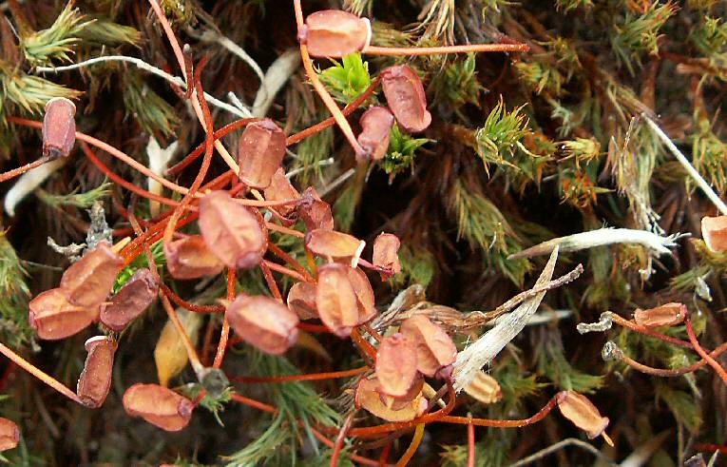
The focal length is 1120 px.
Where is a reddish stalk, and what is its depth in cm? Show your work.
Location: (111, 151)
Edge pixels: (9, 117), (185, 189)
Size in pixels = √((185 − 9)² + (189 − 117)²) = 190 px
Real size ≈ 1.1 cm
Distance = focal length × real size / size in pixels = 1120 × 1.1 / 190 = 6.5 cm
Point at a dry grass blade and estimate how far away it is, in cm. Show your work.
Location: (499, 334)
Edge pixels: (455, 389), (556, 246)
Size in pixels = √((556 − 455)² + (389 − 246)²) = 175 px
Real size ≈ 1.1 cm
Distance = focal length × real size / size in pixels = 1120 × 1.1 / 175 = 7.0 cm
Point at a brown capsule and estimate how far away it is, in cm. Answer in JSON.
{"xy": [231, 231], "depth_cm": 5.6}
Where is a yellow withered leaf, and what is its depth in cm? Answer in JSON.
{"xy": [175, 345], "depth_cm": 7.3}
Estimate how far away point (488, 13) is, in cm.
7.1
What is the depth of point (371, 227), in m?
0.078
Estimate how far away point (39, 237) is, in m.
0.077
